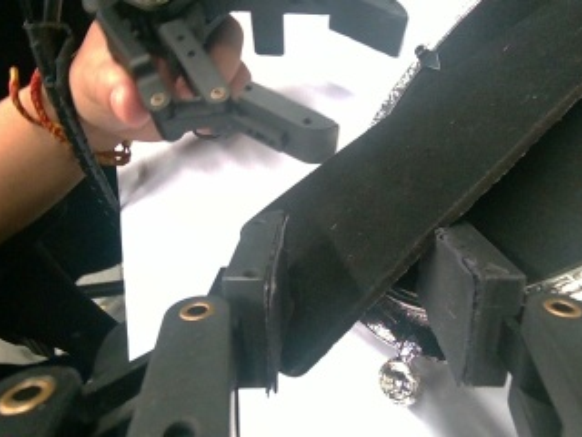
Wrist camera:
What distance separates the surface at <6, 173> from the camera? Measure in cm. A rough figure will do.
28 cm.

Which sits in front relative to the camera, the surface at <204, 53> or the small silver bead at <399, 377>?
The small silver bead at <399, 377>.

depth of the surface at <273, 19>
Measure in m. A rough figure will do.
0.21 m.

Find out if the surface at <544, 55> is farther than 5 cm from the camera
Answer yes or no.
Yes.

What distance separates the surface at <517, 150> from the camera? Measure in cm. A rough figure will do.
9 cm.

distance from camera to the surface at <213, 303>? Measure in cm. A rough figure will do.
7 cm.

